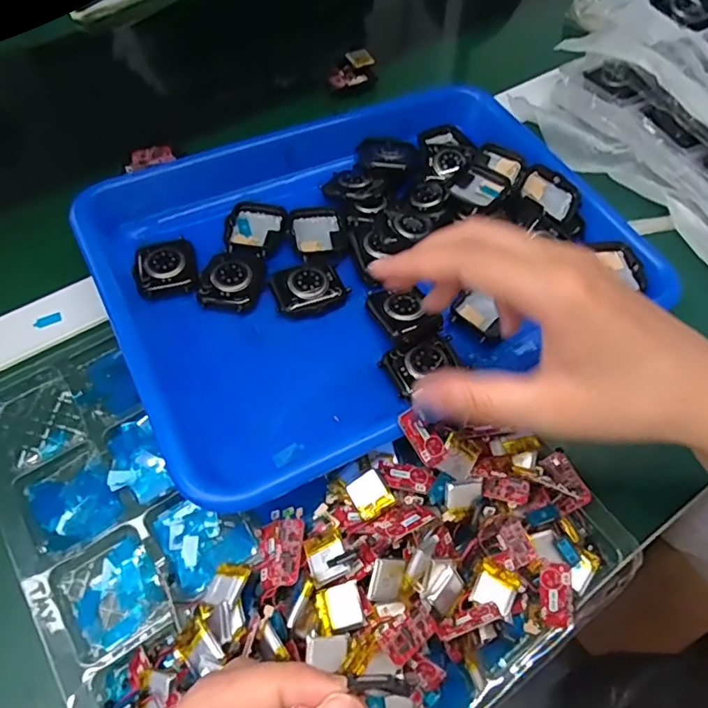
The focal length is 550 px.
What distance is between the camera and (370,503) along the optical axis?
27.1 centimetres

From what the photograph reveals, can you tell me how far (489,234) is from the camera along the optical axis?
23.6 centimetres

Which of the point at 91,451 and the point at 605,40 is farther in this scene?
the point at 605,40

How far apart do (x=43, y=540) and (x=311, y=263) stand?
0.211m

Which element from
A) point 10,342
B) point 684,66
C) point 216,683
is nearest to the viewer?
point 216,683

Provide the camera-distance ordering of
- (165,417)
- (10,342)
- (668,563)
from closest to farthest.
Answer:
(165,417)
(10,342)
(668,563)

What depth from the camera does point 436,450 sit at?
27.1 cm

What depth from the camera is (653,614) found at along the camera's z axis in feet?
2.357

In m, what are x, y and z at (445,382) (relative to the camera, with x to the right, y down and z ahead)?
(0.039, 0.012, 0.238)

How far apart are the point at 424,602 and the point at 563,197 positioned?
28.2cm

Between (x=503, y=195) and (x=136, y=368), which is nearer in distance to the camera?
(x=136, y=368)

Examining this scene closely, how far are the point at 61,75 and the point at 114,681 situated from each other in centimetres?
99.8

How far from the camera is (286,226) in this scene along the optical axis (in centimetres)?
36.9

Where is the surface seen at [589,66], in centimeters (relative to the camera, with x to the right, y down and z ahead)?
(19.2, -23.5, 45.3)

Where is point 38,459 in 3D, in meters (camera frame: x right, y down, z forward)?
(-0.174, 0.058, 0.305)

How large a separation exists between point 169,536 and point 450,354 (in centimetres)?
18.1

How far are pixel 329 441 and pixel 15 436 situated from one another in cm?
17.7

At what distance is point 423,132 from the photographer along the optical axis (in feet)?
1.394

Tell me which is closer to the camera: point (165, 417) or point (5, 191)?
point (165, 417)

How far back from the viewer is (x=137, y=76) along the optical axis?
2.535 ft

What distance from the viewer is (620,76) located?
1.421 feet

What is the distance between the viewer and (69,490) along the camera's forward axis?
296 millimetres

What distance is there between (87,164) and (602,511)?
1.008 metres
